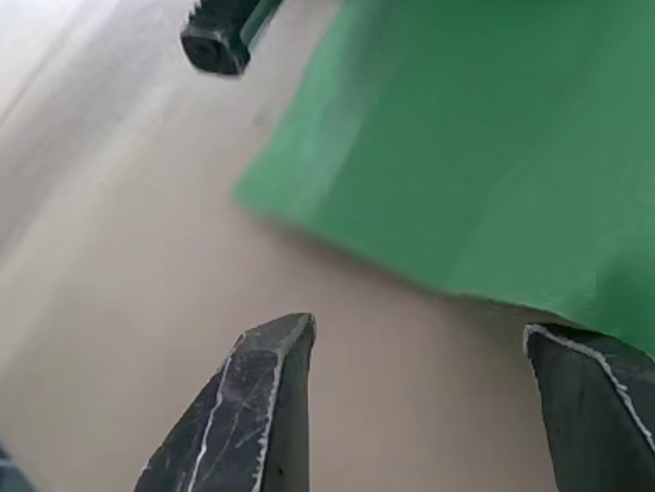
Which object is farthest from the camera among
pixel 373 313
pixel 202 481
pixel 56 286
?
pixel 56 286

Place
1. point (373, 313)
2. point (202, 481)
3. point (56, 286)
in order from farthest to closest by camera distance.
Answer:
point (56, 286) → point (373, 313) → point (202, 481)

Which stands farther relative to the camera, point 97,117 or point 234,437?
point 97,117

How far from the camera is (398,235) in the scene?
15.3 cm

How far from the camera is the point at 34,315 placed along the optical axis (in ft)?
0.806

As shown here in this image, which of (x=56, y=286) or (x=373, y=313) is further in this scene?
(x=56, y=286)

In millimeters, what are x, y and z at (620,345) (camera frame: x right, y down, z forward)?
(37, 13, 81)

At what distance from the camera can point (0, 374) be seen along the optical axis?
0.800ft

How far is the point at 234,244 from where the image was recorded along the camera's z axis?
0.192 meters

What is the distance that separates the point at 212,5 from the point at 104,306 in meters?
0.113

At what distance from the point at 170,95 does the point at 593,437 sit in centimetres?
21.0

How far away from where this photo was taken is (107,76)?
28.4 centimetres

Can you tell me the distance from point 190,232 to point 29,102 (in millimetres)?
160

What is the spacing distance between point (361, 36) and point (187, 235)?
0.261 ft

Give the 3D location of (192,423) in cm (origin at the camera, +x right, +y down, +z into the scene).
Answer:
(-1.4, 1.9, 7.0)

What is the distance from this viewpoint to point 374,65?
0.594ft

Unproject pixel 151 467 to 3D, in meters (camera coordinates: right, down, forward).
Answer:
(-0.017, 0.022, 0.066)

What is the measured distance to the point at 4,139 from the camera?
0.320m

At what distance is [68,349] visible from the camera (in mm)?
224

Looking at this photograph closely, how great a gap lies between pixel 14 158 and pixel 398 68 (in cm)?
20.7

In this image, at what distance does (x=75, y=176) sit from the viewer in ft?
0.882

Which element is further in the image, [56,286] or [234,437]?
[56,286]

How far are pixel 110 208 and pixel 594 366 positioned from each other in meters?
0.200
